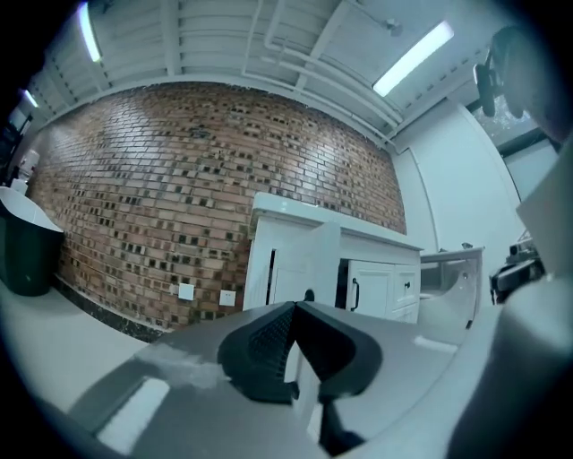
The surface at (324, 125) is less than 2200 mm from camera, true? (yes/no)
Yes
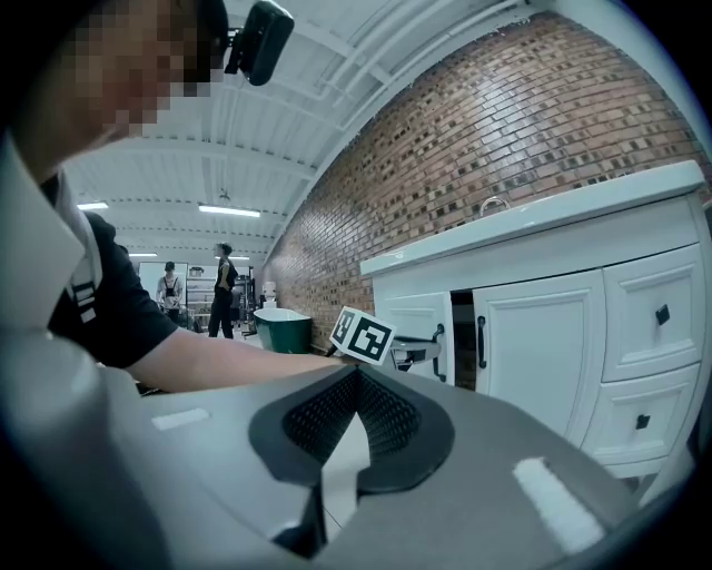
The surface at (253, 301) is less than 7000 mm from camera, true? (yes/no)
Yes
